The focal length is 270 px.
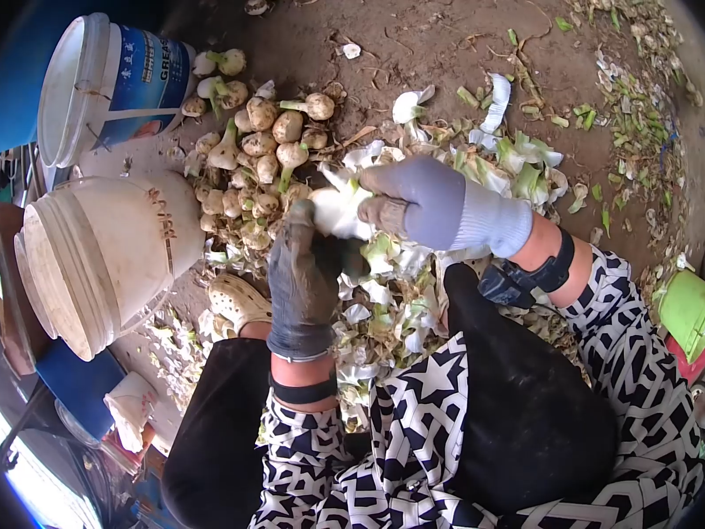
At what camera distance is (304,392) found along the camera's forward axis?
0.258 m

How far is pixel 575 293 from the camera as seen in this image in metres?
0.191

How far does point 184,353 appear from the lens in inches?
29.06

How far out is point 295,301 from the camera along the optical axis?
0.227m

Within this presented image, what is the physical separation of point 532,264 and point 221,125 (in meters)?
0.570

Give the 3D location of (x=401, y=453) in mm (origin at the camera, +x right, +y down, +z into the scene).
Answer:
(33, 133, 155)

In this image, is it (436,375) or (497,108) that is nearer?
(436,375)

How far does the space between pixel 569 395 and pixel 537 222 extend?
0.137 metres

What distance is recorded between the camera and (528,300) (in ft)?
0.804

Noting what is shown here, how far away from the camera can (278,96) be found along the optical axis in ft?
1.359

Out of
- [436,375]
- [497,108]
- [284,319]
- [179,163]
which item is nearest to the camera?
[436,375]

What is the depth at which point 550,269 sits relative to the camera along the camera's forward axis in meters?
0.191

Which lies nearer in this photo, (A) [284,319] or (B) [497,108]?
(A) [284,319]

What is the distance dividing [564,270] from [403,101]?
1.189 ft

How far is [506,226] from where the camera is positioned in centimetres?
18.4

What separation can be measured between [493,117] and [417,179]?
33.3 centimetres

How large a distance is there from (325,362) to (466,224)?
19.5cm

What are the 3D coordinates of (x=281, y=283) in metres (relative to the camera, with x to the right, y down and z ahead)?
(-0.060, 0.016, 0.226)

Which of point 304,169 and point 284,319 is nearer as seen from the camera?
point 284,319

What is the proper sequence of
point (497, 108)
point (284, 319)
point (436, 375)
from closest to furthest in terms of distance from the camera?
point (436, 375), point (284, 319), point (497, 108)

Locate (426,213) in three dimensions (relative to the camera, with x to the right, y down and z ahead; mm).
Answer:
(54, -37, 190)

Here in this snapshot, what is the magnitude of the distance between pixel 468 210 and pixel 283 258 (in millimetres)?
151

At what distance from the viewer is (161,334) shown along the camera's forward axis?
0.709 m
